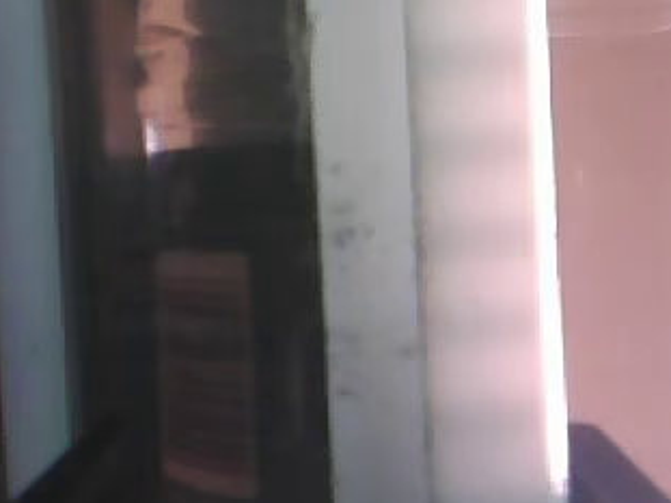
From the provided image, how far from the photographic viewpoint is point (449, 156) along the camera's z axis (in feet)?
0.288

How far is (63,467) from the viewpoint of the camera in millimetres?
103

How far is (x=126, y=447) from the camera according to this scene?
0.358ft

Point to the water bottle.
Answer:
(216,355)

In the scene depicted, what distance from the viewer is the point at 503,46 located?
8.7 centimetres
